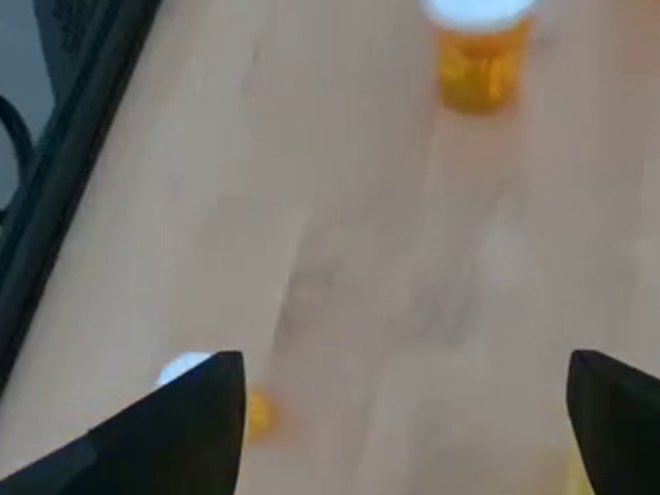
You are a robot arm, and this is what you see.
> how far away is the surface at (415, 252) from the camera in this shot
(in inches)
11
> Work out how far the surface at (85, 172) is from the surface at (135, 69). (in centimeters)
6
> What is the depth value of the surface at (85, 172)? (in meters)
0.32
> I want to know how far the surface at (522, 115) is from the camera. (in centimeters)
29
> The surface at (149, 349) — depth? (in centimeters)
28
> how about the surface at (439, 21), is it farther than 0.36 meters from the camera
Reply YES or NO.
NO
